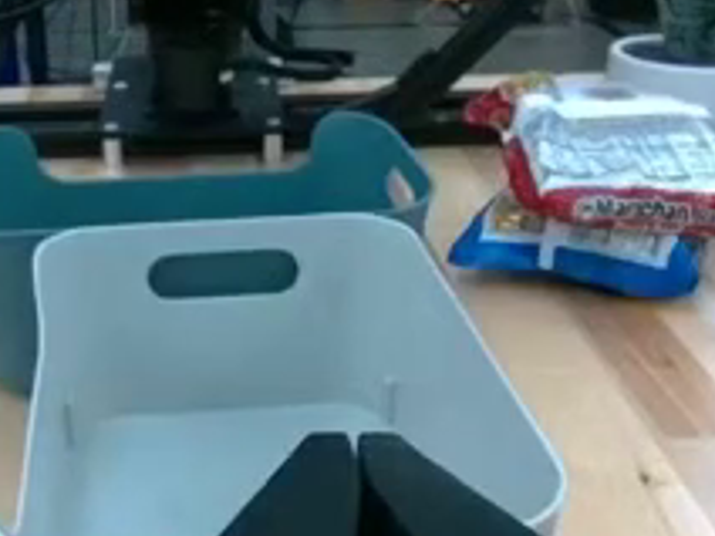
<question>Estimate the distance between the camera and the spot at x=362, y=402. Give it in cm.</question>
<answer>approximately 43.6 cm</answer>
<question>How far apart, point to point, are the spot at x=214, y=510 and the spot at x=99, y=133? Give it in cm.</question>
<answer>approximately 41.1 cm</answer>
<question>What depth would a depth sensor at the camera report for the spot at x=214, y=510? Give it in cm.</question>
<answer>approximately 37.2 cm</answer>
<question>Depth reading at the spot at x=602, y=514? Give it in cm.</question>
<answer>approximately 38.4 cm</answer>
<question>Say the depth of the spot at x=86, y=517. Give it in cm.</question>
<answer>approximately 36.4 cm</answer>
